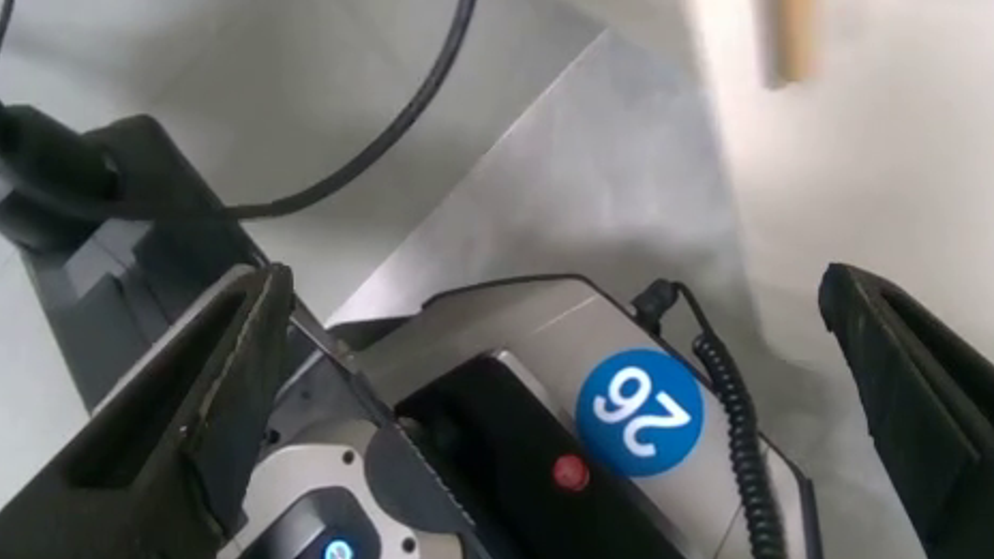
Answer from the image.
required jaw opening for the round blue sticker at <637, 414>: 9 cm
